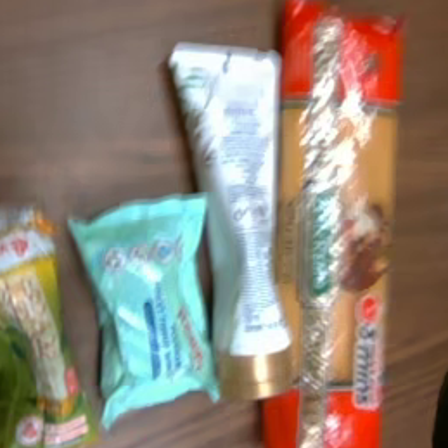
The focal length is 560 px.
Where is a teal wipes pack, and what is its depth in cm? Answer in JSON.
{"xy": [139, 243], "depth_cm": 32.0}
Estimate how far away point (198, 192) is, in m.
0.358
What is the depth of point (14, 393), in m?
0.294
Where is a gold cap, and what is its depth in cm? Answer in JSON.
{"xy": [255, 377], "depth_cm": 32.2}
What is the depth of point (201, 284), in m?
0.346
